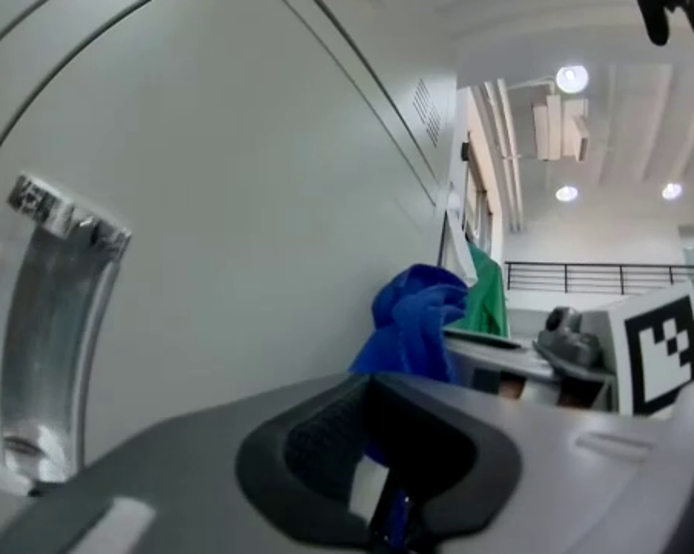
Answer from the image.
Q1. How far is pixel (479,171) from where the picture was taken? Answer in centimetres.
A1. 399.4 cm

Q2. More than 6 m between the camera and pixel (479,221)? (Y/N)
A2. N

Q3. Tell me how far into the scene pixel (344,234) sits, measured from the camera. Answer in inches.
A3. 5.3 in

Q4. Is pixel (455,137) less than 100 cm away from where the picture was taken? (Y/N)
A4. N

